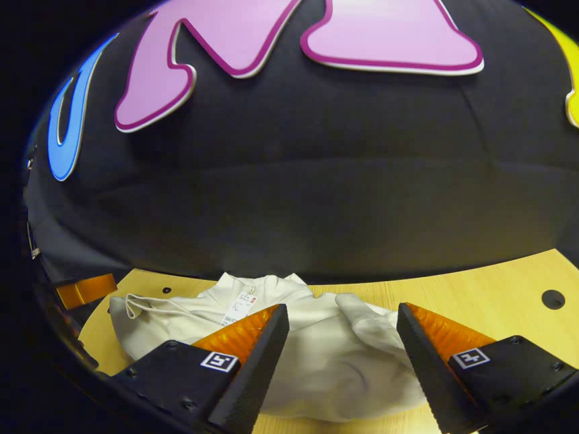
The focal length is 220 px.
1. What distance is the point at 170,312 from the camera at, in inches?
Somewhere near 12.8 inches.
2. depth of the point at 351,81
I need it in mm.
I'd say 132 millimetres.
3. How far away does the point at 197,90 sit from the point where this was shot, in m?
About 0.153 metres.
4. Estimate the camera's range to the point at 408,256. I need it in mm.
It's 267 millimetres away.
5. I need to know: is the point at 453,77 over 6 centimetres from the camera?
yes
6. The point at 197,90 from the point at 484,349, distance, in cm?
approx 27.8 centimetres
